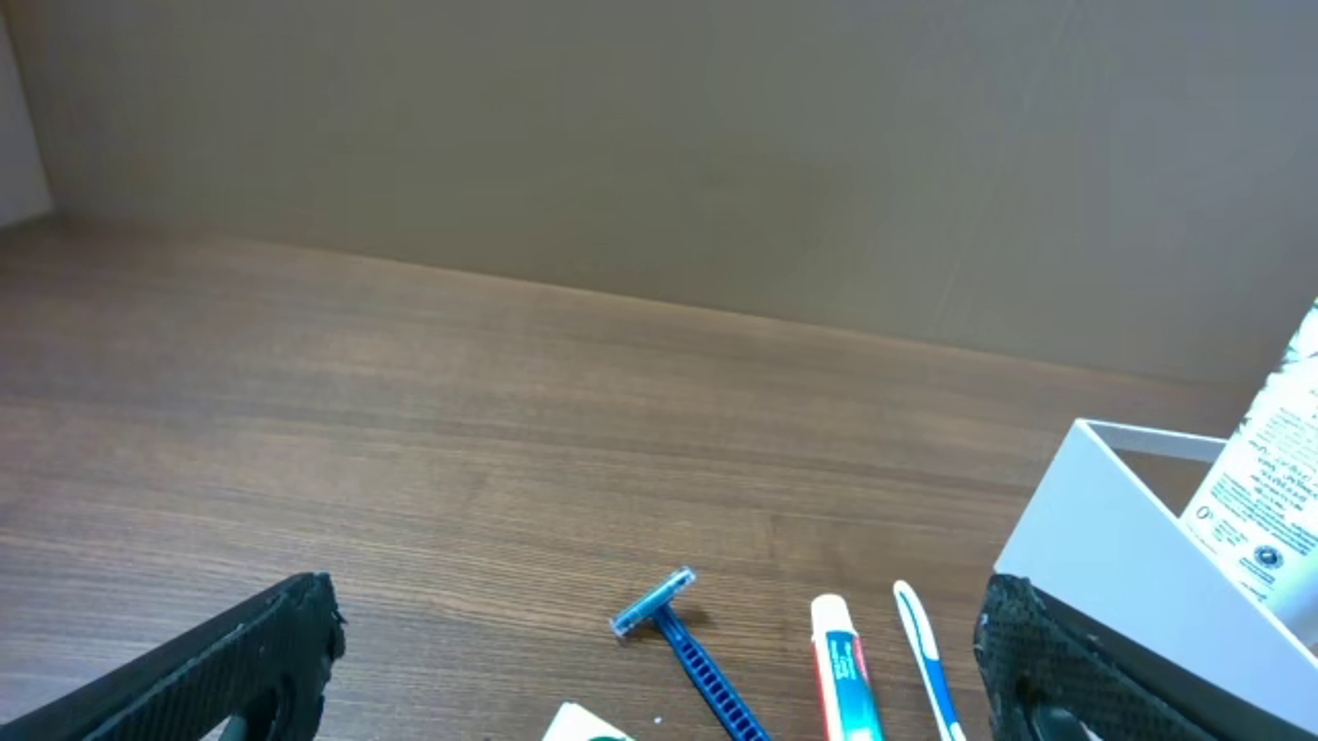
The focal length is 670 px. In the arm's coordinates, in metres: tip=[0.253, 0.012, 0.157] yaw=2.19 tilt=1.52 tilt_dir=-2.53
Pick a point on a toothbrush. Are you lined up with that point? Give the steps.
Toothbrush: at (917, 626)
Where the gripper would land if lowered straight down: below the image
Gap right in the image ≈ 0.149 m
Gap up in the image ≈ 0.147 m
Image right, in the arm's axes = (cos(yaw), sin(yaw)) = (cos(2.19), sin(2.19)) = (-0.580, 0.814)
Image up, in the arm's axes = (-sin(yaw), cos(yaw)) = (-0.814, -0.580)
Move = gap right * image right + gap up * image up = 0.149 * (-0.580, 0.814) + 0.147 * (-0.814, -0.580) = (-0.206, 0.036) m
New position = tip + move = (0.253, 0.012) + (-0.206, 0.036) = (0.047, 0.048) m
Length of the move = sqrt((-0.206)^2 + 0.036^2) = 0.209 m
Lined up (within 0.02 m)? 0.209 >= 0.02, so no
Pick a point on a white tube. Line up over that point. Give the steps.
White tube: at (1251, 513)
Where the gripper would land if lowered straight down: below the image
Gap right in the image ≈ 0.225 m
Gap up in the image ≈ 0.117 m
Image right, in the arm's axes = (cos(yaw), sin(yaw)) = (cos(2.19), sin(2.19)) = (-0.580, 0.814)
Image up, in the arm's axes = (-sin(yaw), cos(yaw)) = (-0.814, -0.580)
Move = gap right * image right + gap up * image up = 0.225 * (-0.580, 0.814) + 0.117 * (-0.814, -0.580) = (-0.226, 0.115) m
New position = tip + move = (0.253, 0.012) + (-0.226, 0.115) = (0.027, 0.127) m
Length of the move = sqrt((-0.226)^2 + 0.115^2) = 0.254 m
Already lined up (within 0.02 m)? 0.254 >= 0.02, so no
